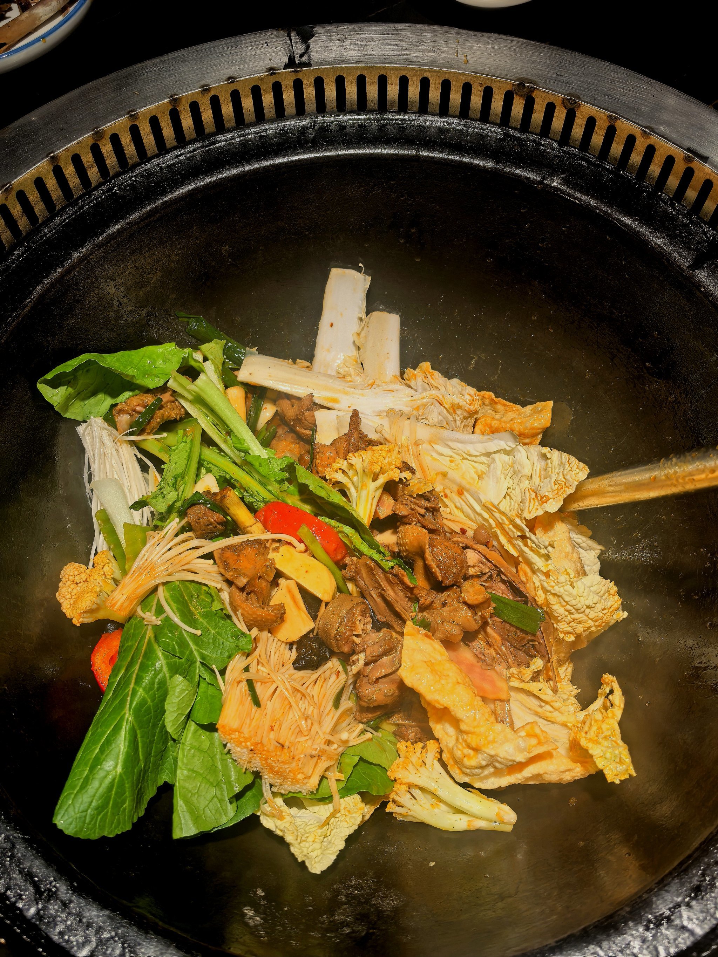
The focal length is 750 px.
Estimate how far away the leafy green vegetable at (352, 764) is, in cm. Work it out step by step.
Edges: (303, 794), (392, 784)
Actual span ≈ 5.0 cm
Span in pixels = √((392 − 303)² + (794 − 784)²) = 90 px
Depth = focal length × actual span ÷ span in pixels = 750 × 5.0 ÷ 90 = 41.7 cm
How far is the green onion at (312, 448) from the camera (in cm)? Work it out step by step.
Edges: (314, 426), (311, 472)
Actual span ≈ 3.6 cm
Span in pixels = √((314 − 311)² + (472 − 426)²) = 46 px
Depth = focal length × actual span ÷ span in pixels = 750 × 3.6 ÷ 46 = 58.7 cm
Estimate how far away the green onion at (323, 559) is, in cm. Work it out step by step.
Edges: (300, 525), (348, 594)
Actual span ≈ 5.7 cm
Span in pixels = √((348 − 300)² + (594 − 525)²) = 84 px
Depth = focal length × actual span ÷ span in pixels = 750 × 5.7 ÷ 84 = 50.9 cm
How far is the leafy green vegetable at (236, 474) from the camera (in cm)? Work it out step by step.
Edges: (201, 446), (265, 504)
Actual span ≈ 5.5 cm
Span in pixels = √((265 − 201)² + (504 − 446)²) = 86 px
Depth = focal length × actual span ÷ span in pixels = 750 × 5.5 ÷ 86 = 48.0 cm
